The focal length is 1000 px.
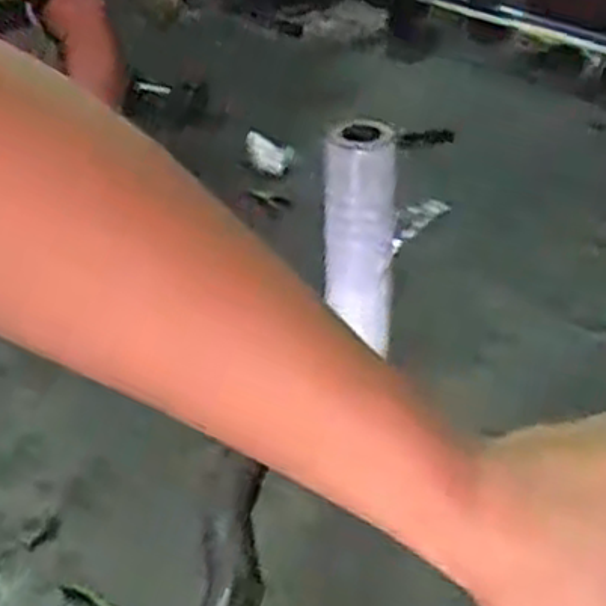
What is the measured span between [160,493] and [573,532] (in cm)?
157.6

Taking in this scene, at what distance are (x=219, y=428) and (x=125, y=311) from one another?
56 millimetres

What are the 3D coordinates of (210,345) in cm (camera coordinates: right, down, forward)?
(-3.1, 1.4, 35.1)

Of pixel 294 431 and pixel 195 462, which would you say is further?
pixel 195 462

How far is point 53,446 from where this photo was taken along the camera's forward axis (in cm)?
198.5

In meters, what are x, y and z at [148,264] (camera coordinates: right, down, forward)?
(-0.050, -0.013, 0.337)

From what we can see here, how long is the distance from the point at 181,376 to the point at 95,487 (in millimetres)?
1599

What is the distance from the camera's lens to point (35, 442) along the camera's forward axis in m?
2.00

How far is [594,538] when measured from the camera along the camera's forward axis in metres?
0.34

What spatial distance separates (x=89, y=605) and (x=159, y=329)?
4.785ft

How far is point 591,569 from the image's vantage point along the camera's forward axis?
1.093 ft

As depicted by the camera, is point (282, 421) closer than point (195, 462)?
Yes

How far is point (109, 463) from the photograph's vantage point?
1.93m

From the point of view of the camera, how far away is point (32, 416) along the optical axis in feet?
6.71

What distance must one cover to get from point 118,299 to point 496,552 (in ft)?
0.50

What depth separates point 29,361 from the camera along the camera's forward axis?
215.0cm

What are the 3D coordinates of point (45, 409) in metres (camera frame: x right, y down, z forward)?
(-0.500, 0.200, 2.064)

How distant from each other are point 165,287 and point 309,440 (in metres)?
0.07

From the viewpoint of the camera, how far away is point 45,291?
1.130 feet

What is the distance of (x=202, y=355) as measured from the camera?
0.35 metres
